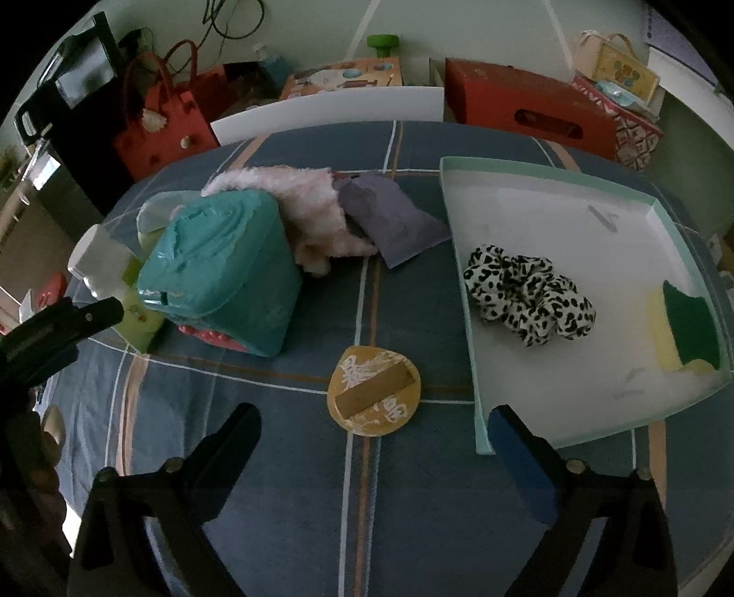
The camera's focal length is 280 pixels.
Q: Let me check the distance from the surface at (564,229) to the surface at (493,120). Answer in centimetres.
A: 30.5
Q: Let me check the distance from the surface at (206,131) to the surface at (486,392). Answer in centimetres.
A: 59.0
Q: Let me check the distance from the surface at (522,326) to the surface at (301,533). Answer in centimetres.
A: 17.1
